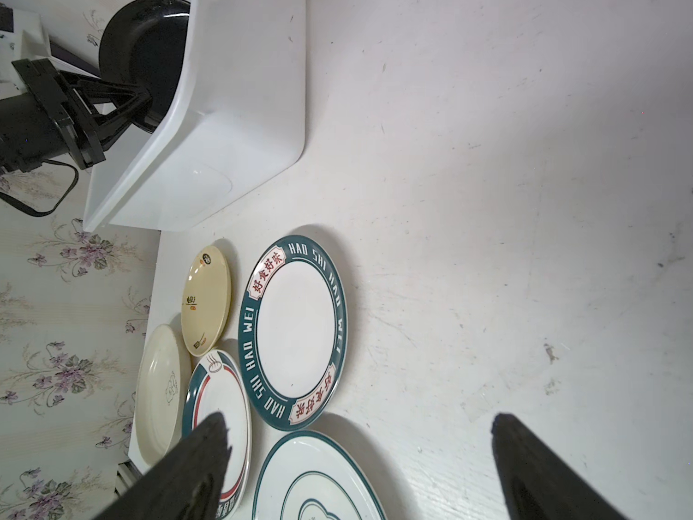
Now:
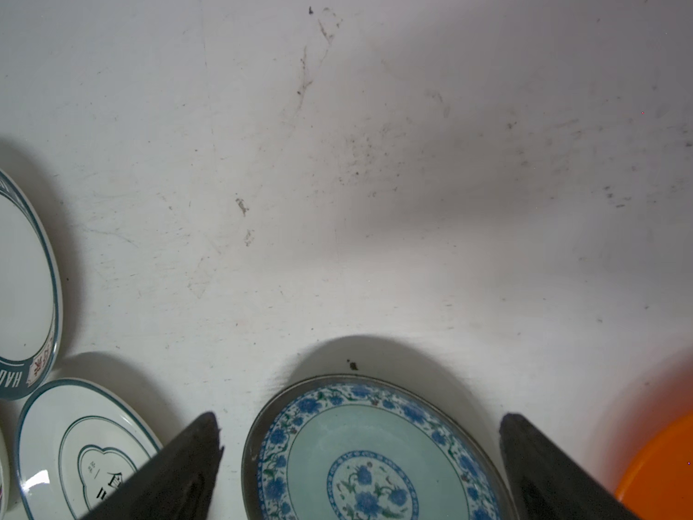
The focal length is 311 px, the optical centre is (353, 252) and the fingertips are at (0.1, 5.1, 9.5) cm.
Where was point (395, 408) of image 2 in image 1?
out of view
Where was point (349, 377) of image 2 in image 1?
out of view
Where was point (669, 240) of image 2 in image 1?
out of view
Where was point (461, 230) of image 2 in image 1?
out of view
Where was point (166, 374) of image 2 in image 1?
[410, 476]
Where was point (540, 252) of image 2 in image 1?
out of view
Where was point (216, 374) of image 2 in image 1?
[469, 508]
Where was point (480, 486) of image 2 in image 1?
out of view
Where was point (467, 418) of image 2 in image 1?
out of view
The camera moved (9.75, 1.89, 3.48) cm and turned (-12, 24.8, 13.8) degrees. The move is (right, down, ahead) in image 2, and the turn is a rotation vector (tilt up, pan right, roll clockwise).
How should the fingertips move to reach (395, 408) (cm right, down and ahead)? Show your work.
Match in image 1: out of view, so can't triangulate
Depth by eye ≈ 16.1 cm
Right of the camera ≈ 2.2 cm
Down from the camera ≈ 7.5 cm
Offset = (right, down, depth) − fingertips = (2.2, 7.5, 16.1) − (0.1, 5.1, 9.5) = (2.1, 2.4, 6.6) cm
Is that point where the fingertips would close? no
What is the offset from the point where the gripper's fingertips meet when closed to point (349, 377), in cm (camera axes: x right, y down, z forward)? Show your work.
Match in image 1: out of view, so can't triangulate
Depth by eye ≈ 16.4 cm
Right of the camera ≈ -0.2 cm
Down from the camera ≈ 6.1 cm
Offset = (right, down, depth) − fingertips = (-0.2, 6.1, 16.4) − (0.1, 5.1, 9.5) = (-0.3, 1.0, 6.9) cm
Is that point where the fingertips would close? no
